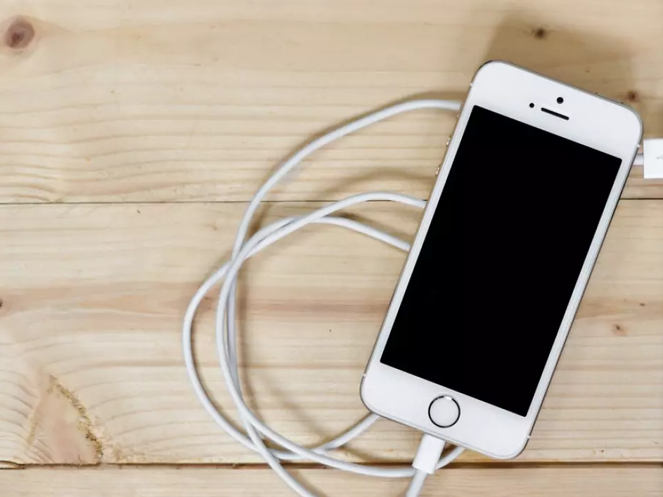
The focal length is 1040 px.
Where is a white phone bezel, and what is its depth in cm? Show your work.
Location: (580, 129)
Edge pixels: (435, 433), (567, 85)
Span in the image = sqrt((567 - 435)^2 + (433 - 85)^2) = 372 px
Real span: about 12.3 cm
Distance from the camera = focal length * real span / span in the image = 1040 * 12.3 / 372 = 34.4 cm
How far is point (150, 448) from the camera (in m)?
0.36
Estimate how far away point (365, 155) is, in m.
0.36
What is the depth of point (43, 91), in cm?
36.4
